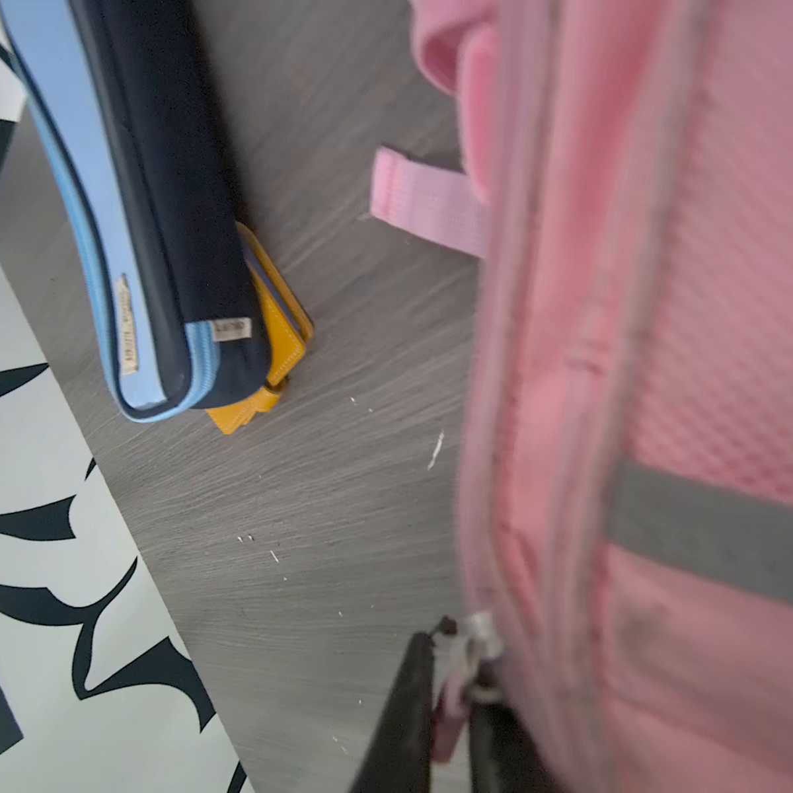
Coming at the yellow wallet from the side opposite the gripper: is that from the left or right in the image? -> Left
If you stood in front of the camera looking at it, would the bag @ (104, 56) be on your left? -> No
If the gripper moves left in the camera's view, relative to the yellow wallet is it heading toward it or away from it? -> Toward it
